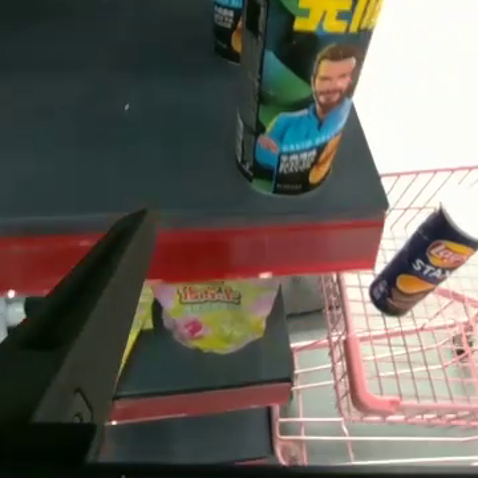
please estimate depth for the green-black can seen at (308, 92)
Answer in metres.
It's about 0.209 m away.
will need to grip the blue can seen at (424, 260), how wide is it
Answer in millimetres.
62 mm or so.
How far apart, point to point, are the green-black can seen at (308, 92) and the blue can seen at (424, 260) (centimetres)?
~34.4 cm
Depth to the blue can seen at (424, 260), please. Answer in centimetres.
50.6 cm.
